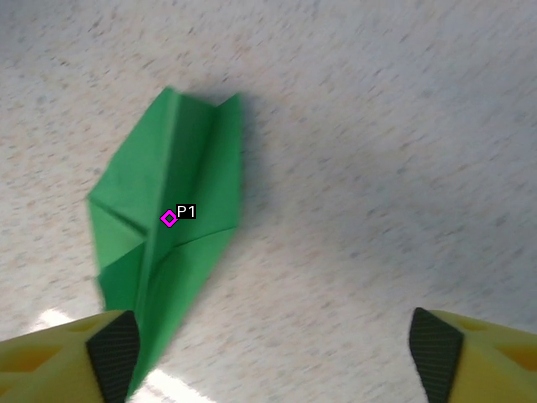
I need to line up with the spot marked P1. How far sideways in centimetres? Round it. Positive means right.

-7

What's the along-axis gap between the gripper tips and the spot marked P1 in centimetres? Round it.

12

